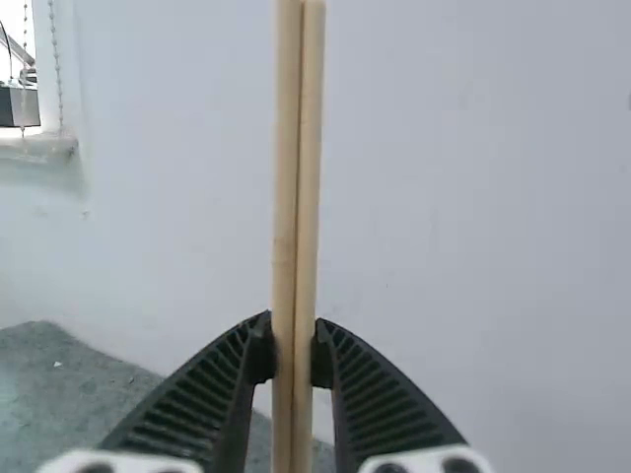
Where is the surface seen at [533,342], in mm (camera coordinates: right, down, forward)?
(184, 91, 370)

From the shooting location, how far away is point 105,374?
0.59 metres

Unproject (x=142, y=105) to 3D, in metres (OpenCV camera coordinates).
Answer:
(-0.181, -0.135, 0.484)

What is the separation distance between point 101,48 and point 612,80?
1.573 ft

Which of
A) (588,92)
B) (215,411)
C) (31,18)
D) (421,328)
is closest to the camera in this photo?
(215,411)

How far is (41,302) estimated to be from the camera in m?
0.68

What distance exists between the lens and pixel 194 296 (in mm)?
530

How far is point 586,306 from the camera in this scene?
0.34m

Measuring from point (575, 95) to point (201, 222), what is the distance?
0.36 m

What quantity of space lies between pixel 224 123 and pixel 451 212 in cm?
23.2

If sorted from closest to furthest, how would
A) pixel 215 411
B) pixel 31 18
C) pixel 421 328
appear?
pixel 215 411 < pixel 421 328 < pixel 31 18

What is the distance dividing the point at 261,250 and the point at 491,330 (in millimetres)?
230

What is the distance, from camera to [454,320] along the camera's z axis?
0.39 meters

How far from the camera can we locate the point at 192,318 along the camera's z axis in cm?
54.2

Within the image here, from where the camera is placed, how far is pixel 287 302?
0.12m

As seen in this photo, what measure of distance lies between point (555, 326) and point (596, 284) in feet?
0.15

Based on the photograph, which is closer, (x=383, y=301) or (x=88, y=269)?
(x=383, y=301)

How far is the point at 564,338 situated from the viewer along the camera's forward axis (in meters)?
0.36

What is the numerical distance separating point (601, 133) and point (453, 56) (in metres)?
0.12

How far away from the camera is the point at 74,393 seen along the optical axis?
0.55 metres

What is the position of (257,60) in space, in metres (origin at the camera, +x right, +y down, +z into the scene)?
(-0.048, -0.155, 0.407)

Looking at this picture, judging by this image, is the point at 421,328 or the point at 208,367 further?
the point at 421,328

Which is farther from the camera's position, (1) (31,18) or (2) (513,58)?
(1) (31,18)
